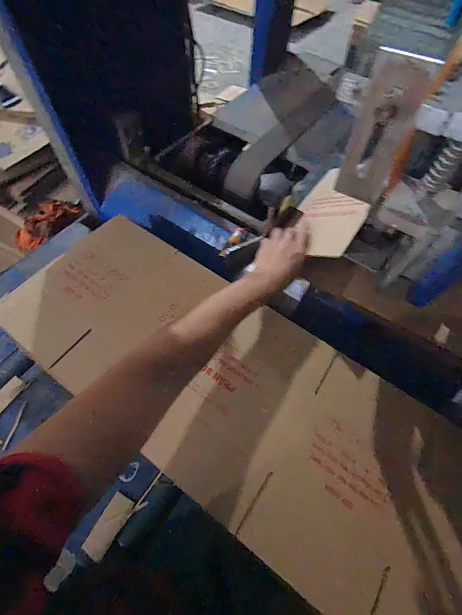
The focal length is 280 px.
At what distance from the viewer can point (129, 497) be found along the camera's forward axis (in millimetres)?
455

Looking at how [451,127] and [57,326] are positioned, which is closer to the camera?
[451,127]

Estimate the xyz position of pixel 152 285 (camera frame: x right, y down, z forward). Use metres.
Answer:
(-0.139, -0.039, 0.502)

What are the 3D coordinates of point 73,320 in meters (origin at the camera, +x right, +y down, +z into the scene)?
(-0.250, 0.021, 0.447)

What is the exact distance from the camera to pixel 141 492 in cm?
46.2

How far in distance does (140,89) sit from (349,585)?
2.812ft

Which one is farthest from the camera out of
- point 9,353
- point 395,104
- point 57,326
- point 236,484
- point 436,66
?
point 9,353

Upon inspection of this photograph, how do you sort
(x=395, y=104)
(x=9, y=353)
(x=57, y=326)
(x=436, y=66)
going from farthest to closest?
(x=9, y=353) → (x=57, y=326) → (x=395, y=104) → (x=436, y=66)

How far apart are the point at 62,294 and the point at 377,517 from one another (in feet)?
1.76

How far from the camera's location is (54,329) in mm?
439

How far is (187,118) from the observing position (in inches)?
27.03

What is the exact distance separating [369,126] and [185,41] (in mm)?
568

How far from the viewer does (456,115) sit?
23.6 cm

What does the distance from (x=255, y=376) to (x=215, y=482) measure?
0.468ft

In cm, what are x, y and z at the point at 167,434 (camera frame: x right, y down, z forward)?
(-8.2, 16.5, 36.7)

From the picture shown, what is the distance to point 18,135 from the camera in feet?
3.46

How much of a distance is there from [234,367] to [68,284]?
309 mm

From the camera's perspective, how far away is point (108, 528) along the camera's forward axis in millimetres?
428

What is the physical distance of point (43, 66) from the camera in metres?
0.44

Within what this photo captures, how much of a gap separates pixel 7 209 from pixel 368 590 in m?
1.59

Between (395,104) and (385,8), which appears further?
(385,8)

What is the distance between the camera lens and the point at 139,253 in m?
0.50

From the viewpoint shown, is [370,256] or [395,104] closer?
[395,104]
